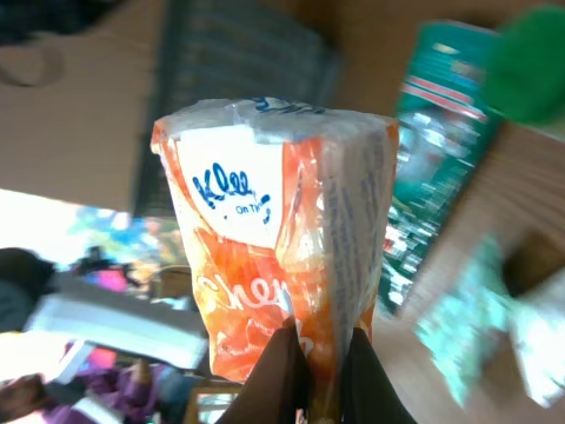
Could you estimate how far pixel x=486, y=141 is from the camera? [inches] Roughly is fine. About 13 inches.
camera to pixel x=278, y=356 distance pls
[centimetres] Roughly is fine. About 8 centimetres.
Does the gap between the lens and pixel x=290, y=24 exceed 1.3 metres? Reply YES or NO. NO.
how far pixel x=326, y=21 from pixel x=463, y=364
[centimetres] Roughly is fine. About 59 centimetres.
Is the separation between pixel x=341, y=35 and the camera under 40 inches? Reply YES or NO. YES.
